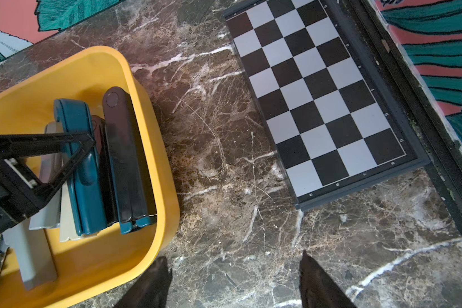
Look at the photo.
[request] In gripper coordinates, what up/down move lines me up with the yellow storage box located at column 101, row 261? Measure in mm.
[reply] 137 millimetres down
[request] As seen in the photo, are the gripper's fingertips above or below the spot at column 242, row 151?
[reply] Below
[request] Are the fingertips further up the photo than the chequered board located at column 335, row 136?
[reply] No
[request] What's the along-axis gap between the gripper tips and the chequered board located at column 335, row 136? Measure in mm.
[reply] Around 123 millimetres
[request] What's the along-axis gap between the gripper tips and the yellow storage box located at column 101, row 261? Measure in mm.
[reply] Around 101 millimetres
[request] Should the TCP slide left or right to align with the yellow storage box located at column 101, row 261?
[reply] Left
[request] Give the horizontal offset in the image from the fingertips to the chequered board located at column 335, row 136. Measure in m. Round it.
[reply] 0.11 metres to the right
